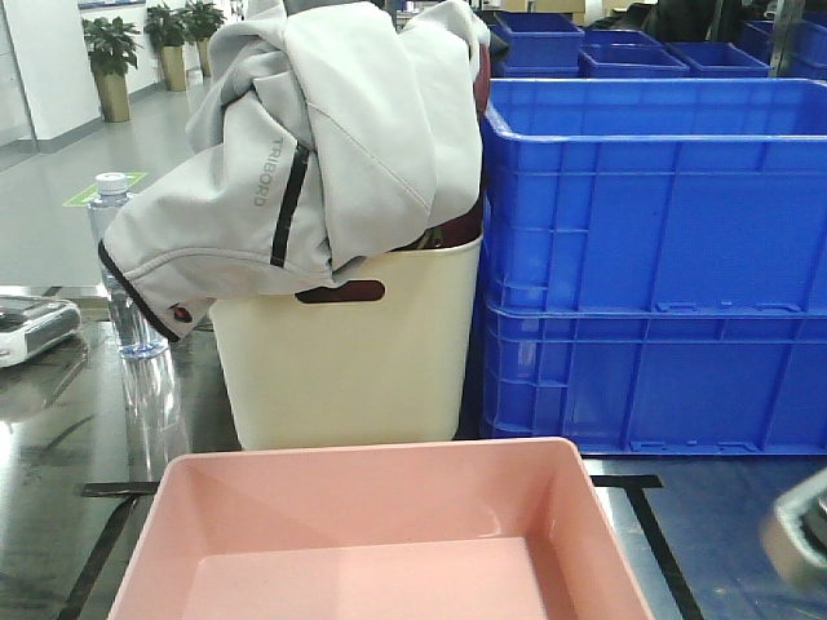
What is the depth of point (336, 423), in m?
0.61
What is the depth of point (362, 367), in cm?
58.4
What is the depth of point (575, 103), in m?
0.79
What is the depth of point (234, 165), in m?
0.42
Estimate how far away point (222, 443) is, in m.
0.68
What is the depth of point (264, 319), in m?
0.55
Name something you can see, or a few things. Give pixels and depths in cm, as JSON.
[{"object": "clear water bottle", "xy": [146, 370], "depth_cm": 81.0}, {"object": "white handheld device", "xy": [29, 330], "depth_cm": 77.8}, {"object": "cream plastic basket", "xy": [396, 367], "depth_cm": 58.6}, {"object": "grey jacket", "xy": [326, 138], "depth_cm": 41.0}]
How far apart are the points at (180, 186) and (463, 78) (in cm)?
23.2
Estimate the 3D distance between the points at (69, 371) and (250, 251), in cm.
50.1
